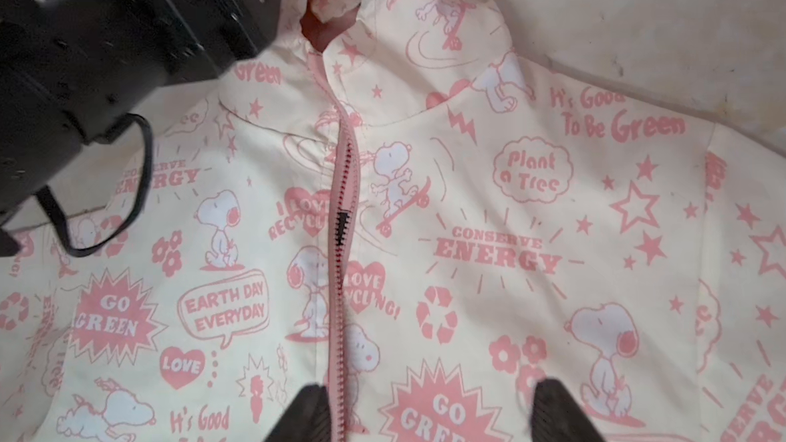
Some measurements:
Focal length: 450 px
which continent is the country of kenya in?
kenya is in africa.

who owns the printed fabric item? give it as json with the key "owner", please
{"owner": "can't tell from the photo"}

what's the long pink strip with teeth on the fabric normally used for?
opening and closing the fabric

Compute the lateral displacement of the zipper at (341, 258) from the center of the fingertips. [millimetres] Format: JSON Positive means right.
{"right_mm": -55}

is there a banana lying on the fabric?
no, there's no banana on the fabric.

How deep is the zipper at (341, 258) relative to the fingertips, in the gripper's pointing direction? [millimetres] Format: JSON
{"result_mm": 177}

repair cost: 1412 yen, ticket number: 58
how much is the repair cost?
the repair cost is 1412 yen.

